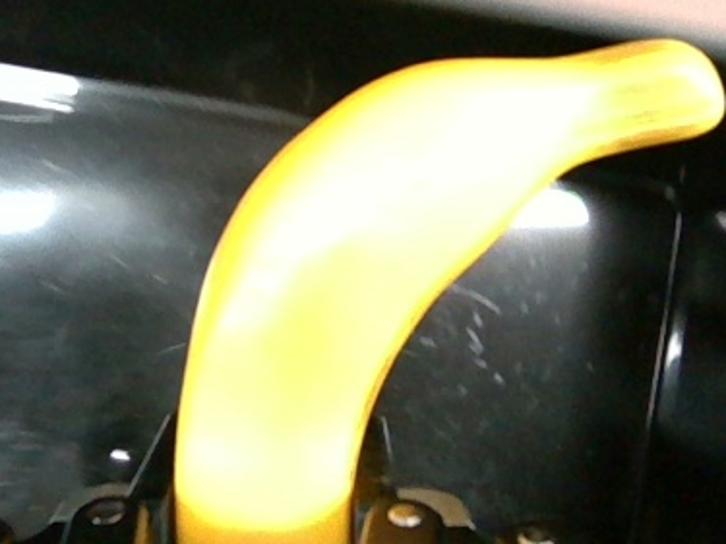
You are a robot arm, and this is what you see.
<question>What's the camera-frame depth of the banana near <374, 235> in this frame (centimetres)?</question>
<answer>11.6 centimetres.</answer>
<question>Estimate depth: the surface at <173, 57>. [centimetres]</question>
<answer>18.7 centimetres.</answer>
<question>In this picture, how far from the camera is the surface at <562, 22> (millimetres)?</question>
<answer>131 millimetres.</answer>
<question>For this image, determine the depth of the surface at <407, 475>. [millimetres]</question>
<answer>226 millimetres.</answer>
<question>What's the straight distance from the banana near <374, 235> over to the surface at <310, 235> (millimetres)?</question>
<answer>10 millimetres.</answer>
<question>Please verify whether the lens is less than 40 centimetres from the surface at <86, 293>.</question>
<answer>Yes.</answer>
